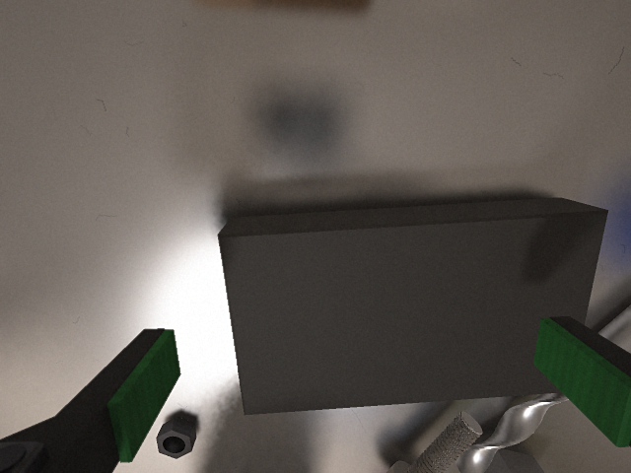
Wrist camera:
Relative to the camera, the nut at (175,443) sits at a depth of 13.8 cm.
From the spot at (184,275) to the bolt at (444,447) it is 11.8 cm.
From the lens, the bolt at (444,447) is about 13.2 cm away.
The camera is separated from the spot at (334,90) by 10.3 cm.
